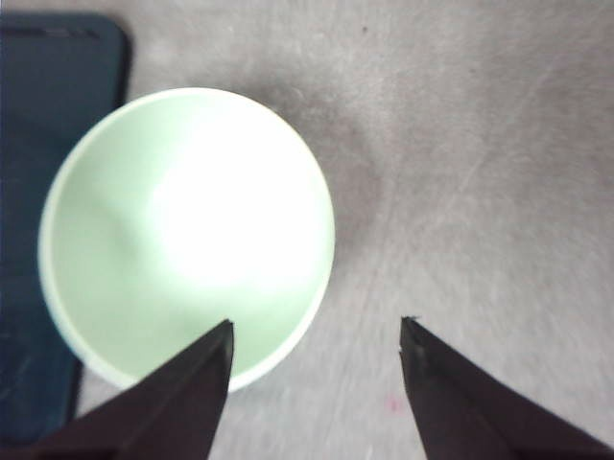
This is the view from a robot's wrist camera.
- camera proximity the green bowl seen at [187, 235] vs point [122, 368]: point [122, 368]
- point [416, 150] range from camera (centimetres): 23.6
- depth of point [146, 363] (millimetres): 204
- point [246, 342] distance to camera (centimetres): 21.0
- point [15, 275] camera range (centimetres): 26.1
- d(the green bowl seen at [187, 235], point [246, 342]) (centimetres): 7.8
